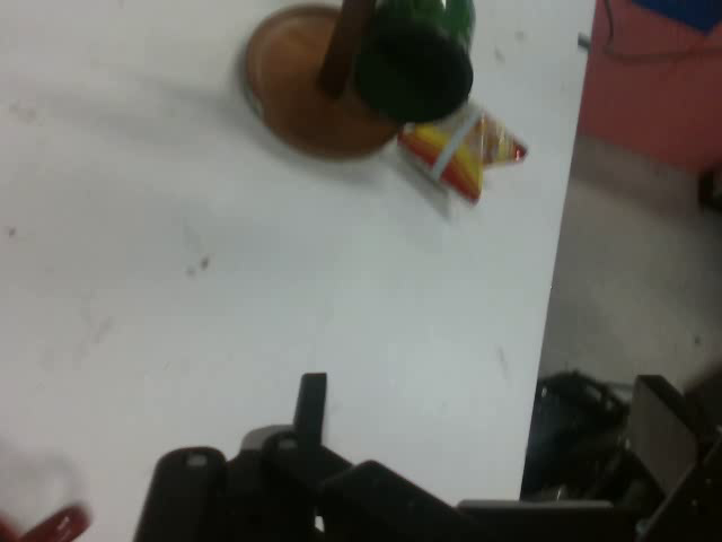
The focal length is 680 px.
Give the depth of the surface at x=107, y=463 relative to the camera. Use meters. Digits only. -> 0.434
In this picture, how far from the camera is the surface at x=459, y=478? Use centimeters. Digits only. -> 49.7
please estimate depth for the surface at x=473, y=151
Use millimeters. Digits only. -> 569
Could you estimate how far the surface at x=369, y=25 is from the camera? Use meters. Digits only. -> 0.503
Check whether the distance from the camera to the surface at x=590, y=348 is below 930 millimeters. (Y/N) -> N
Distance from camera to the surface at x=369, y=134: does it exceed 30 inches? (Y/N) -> N
